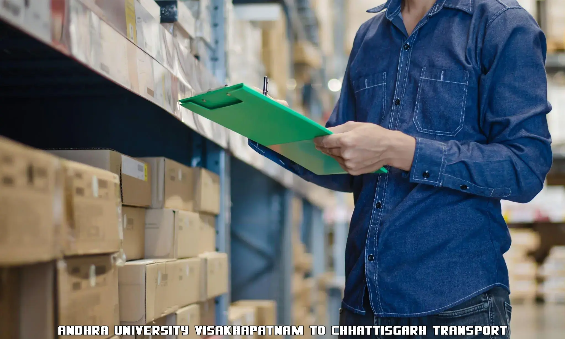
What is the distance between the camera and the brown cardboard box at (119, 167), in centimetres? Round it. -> 157
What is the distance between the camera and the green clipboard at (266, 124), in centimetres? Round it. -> 147
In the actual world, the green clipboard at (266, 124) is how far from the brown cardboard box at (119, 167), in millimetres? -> 301
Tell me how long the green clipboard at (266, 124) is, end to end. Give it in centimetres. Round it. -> 37
